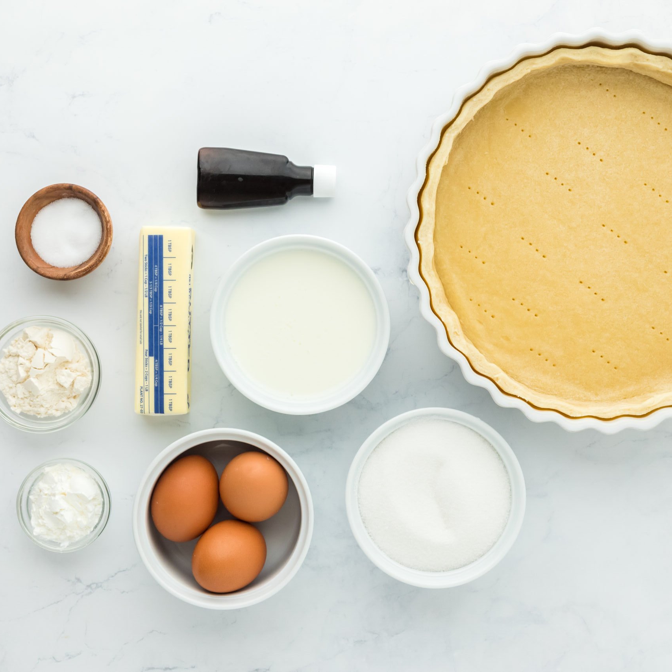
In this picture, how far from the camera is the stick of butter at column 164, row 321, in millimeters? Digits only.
488
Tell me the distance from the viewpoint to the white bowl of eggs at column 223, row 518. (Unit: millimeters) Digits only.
487
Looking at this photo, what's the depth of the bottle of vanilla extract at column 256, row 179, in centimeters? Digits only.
48.9
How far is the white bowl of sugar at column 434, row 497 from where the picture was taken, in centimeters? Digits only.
47.4
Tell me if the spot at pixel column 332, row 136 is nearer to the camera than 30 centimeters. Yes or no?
no
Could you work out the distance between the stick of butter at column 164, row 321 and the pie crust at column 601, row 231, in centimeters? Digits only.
28.4
